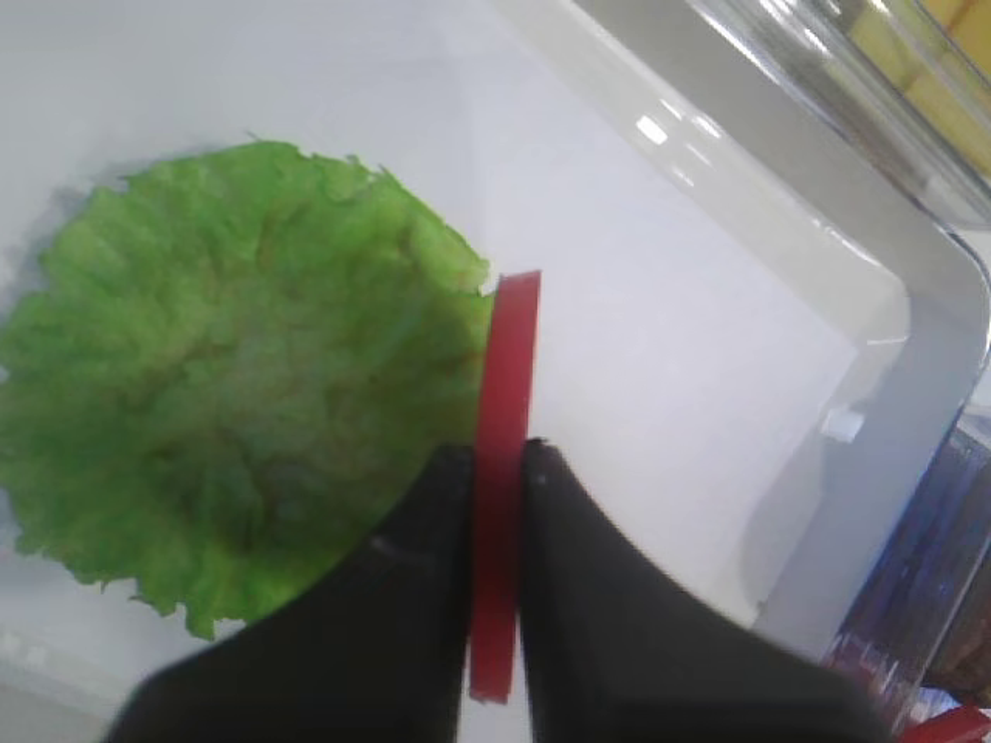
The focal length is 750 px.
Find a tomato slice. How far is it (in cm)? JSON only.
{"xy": [505, 465], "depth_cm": 11.5}
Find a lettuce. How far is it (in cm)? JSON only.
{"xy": [233, 418], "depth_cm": 18.0}
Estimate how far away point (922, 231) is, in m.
0.245
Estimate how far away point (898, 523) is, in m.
0.243
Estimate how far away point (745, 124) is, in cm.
23.3
